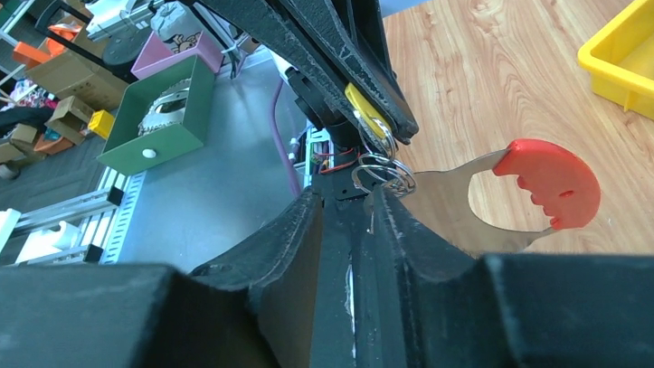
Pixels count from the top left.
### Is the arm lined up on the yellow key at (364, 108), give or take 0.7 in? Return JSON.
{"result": false}

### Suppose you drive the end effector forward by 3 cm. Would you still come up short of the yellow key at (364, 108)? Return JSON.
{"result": false}

